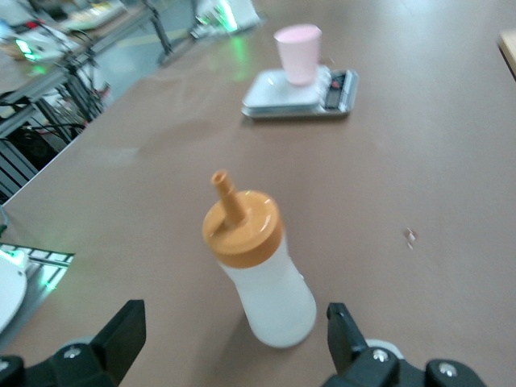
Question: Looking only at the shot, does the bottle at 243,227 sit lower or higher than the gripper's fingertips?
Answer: The bottle at 243,227 is higher in the shot.

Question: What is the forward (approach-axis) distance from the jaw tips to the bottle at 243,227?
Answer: Around 0.040 metres forward.

